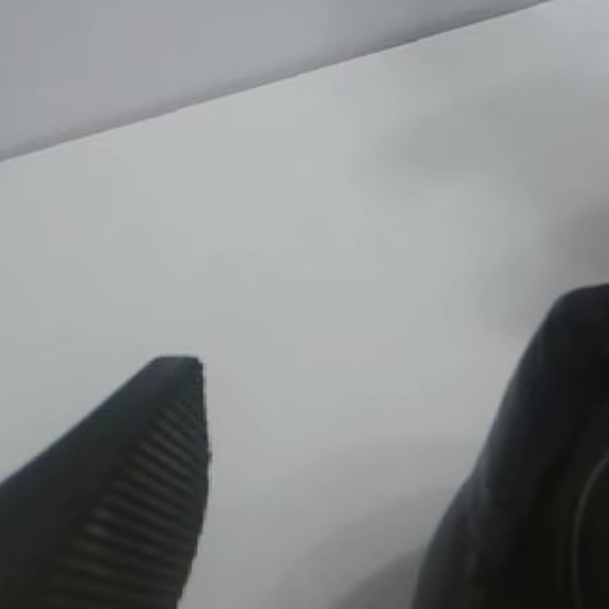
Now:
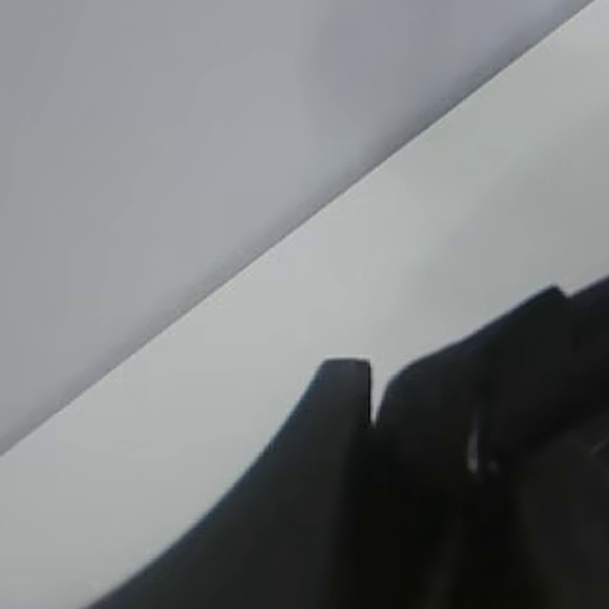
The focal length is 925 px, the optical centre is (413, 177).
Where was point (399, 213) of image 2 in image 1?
[381, 85]
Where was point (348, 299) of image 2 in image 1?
[325, 127]
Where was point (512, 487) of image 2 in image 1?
on the gripper
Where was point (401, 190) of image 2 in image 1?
[386, 71]
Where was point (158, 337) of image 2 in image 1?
[169, 112]
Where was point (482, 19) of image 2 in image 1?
out of view
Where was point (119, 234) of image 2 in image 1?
[174, 16]
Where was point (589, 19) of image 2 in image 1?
[565, 4]
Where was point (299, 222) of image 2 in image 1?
[300, 72]
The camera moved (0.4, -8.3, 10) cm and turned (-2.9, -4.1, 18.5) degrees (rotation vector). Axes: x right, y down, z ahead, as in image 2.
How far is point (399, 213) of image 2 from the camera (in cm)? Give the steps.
Same point in image 1: (381, 85)
Lens distortion: small
With the camera's turn undone = (381, 85) rotated by (2.9, 4.1, -18.5) degrees = (411, 43)
Disparity in y = 43 - 213 = -170 px
Pixels from centre = 43 - 177 = -134 px
Depth = (focal length * move down - pixels from centre * move ahead) / disparity = (925 * (-8.3) - (-134) * 10) / (-170) = (-7677.5 - (-1340)) / (-170) = -6337.5 / (-170) = 37.3 cm
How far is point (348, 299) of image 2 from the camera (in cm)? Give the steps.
Same point in image 1: (325, 127)
Lens distortion: small
With the camera's turn undone = (325, 127) rotated by (2.9, 4.1, -18.5) degrees = (371, 101)
Disparity in y = 101 - 299 = -198 px
Pixels from centre = 101 - 177 = -76 px
Depth = (focal length * move down - pixels from centre * move ahead) / disparity = (925 * (-8.3) - (-76) * 10) / (-198) = (-7677.5 - (-760)) / (-198) = -6917.5 / (-198) = 34.9 cm
